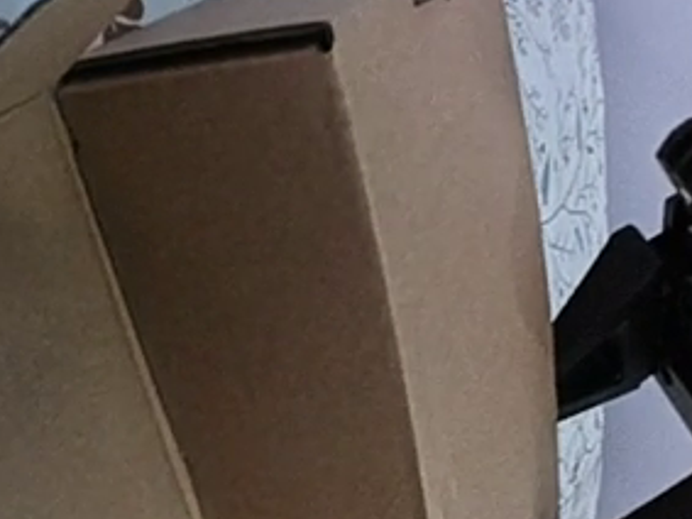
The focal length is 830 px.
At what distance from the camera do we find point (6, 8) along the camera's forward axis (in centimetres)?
11.7

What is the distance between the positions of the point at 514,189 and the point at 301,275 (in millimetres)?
71

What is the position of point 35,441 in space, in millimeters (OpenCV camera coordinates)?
(-47, 29, 122)

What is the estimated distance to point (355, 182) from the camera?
4.52 inches

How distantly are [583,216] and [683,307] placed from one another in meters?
0.31

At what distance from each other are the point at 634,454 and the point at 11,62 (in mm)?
687

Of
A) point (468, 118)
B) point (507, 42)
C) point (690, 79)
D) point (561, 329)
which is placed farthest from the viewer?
point (690, 79)

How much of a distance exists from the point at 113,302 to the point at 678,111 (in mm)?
623

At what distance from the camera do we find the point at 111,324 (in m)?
0.14

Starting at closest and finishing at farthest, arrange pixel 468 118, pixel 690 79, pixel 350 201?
pixel 350 201 < pixel 468 118 < pixel 690 79

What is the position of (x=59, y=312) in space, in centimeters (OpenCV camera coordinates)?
(-4.5, 0.9, 12.6)

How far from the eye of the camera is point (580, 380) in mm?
262

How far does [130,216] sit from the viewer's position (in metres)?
0.13

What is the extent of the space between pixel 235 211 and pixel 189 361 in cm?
3.2

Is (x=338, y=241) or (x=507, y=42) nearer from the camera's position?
(x=338, y=241)

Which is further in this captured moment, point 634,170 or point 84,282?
point 634,170

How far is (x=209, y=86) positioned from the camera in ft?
0.38

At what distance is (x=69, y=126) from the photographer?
12.6 centimetres

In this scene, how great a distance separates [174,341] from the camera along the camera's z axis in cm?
13.9

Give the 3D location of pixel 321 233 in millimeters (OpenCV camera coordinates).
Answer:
(-4, -4, 120)

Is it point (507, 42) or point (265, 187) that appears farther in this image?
point (507, 42)

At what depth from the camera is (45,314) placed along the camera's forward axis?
12.4 centimetres

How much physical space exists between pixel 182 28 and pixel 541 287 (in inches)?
4.34
